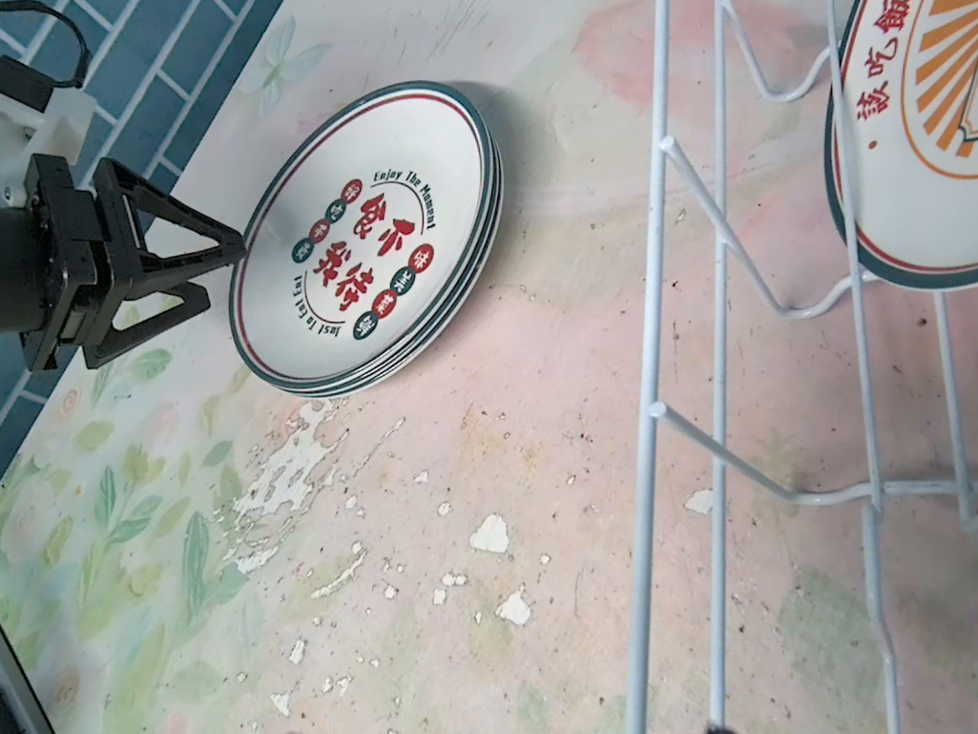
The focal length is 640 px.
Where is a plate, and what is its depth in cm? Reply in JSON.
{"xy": [369, 218], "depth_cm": 42.2}
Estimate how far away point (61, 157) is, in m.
0.328
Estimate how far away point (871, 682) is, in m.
0.221
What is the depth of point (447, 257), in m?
0.363
